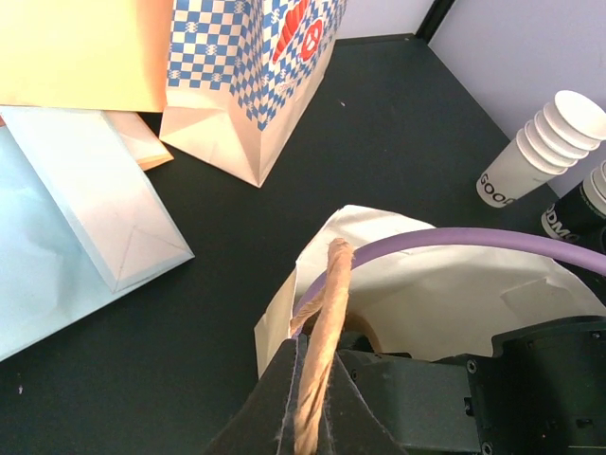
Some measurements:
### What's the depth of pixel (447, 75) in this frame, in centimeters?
77.9 cm, roughly.

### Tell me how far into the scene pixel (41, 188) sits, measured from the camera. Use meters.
0.369 m or so.

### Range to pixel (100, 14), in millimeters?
That's 363 mm.

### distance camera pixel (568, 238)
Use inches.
Maybe 23.2 in.

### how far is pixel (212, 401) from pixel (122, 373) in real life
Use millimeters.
Best guess: 91 mm.

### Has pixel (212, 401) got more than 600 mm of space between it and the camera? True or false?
false

